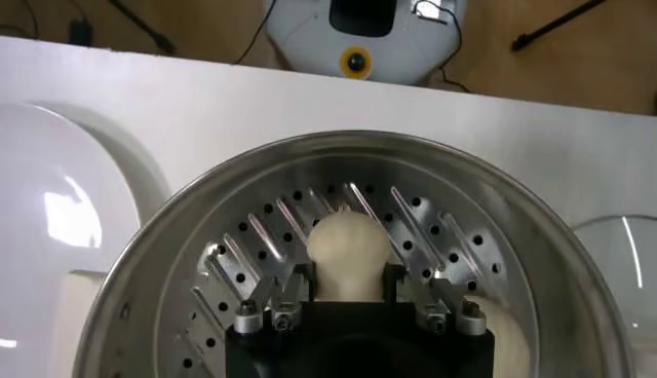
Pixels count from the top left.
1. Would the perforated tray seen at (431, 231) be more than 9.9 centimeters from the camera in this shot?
yes
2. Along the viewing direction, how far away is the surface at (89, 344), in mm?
172 millimeters
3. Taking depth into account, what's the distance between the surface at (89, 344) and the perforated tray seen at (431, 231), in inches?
8.6 inches
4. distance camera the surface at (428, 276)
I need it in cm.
24.6 centimeters
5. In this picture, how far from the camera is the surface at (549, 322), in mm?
231 millimeters
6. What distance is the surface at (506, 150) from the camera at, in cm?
39.3 centimeters
